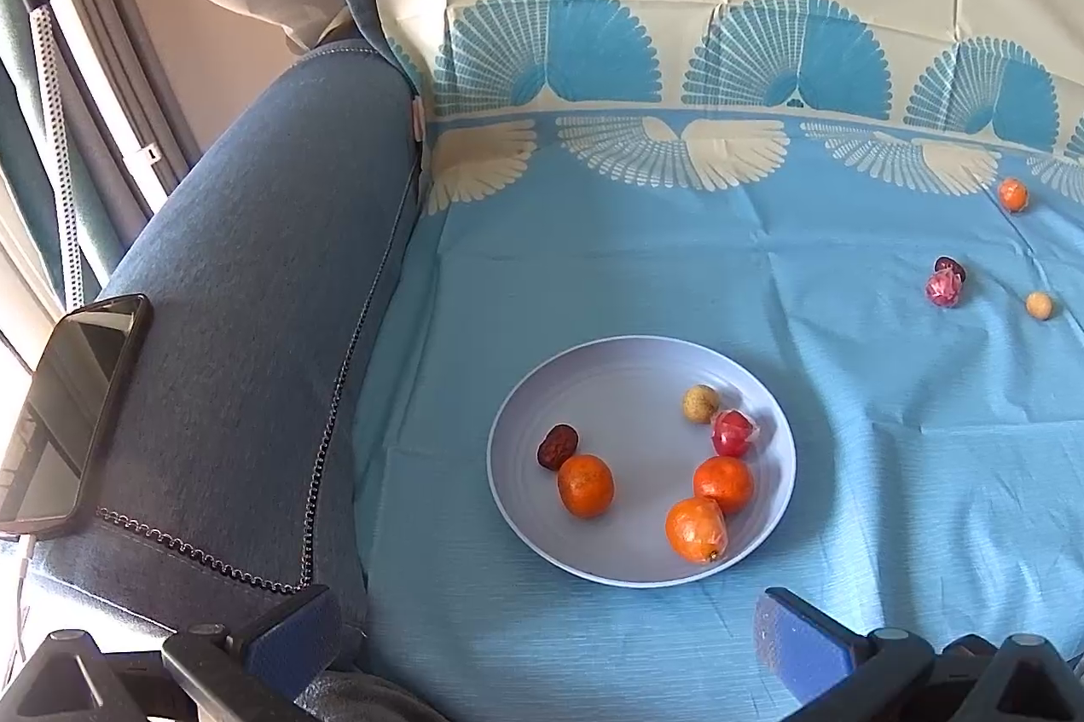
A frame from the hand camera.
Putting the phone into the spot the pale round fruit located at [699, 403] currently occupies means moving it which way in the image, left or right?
right
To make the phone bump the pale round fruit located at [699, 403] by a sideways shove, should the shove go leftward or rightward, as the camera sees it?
rightward
